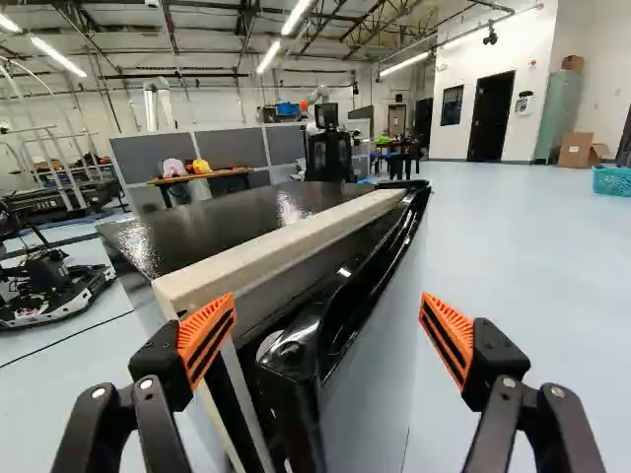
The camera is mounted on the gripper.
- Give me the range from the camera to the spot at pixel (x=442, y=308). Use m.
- roughly 0.150 meters
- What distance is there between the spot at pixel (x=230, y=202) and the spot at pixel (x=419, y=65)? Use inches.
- roughly 383.0 inches
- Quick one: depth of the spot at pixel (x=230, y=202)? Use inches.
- roughly 17.6 inches
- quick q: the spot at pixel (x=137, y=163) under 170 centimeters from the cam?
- no
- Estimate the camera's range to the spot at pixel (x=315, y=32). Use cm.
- roughly 659.6 centimeters
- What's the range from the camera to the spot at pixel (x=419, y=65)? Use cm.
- roughly 756.0 centimeters
